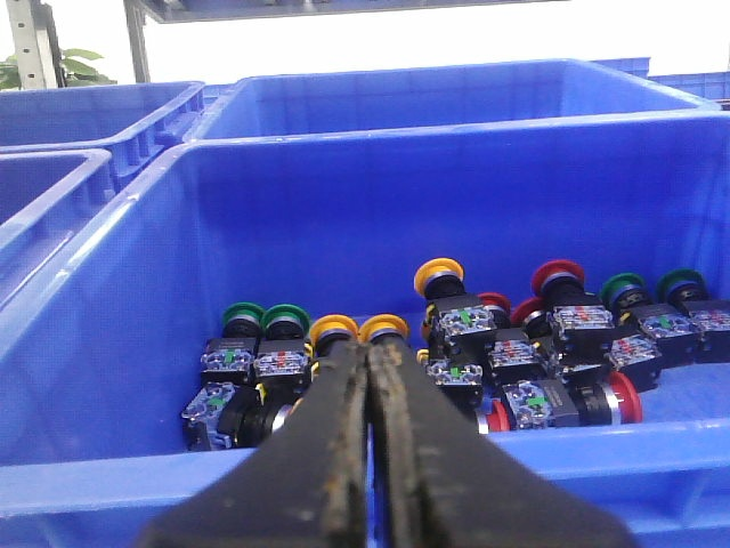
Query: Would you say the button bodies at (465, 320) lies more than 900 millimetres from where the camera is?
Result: No.
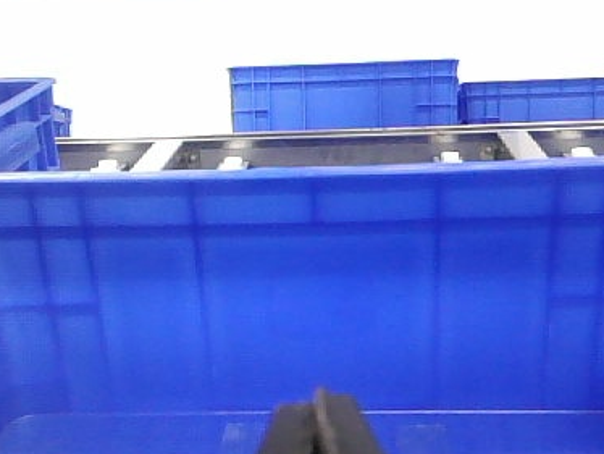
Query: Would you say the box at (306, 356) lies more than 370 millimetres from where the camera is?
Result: Yes.
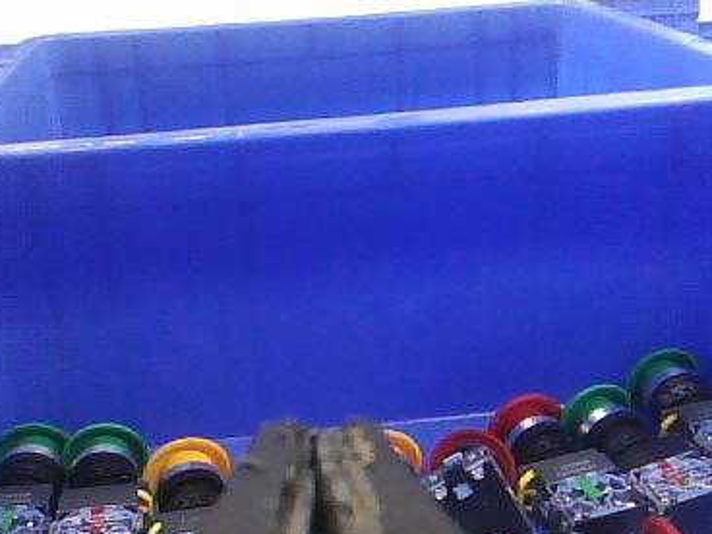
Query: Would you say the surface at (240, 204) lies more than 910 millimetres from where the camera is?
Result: No.
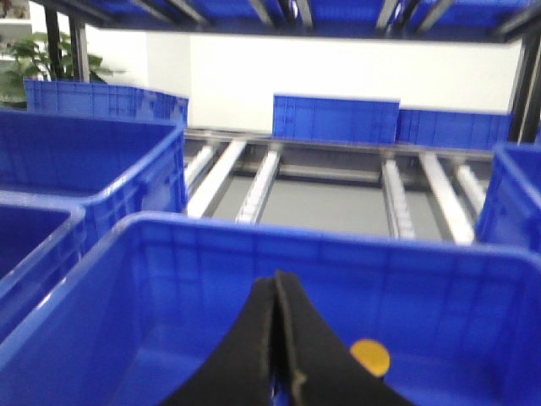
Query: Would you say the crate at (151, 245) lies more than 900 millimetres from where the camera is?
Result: No.
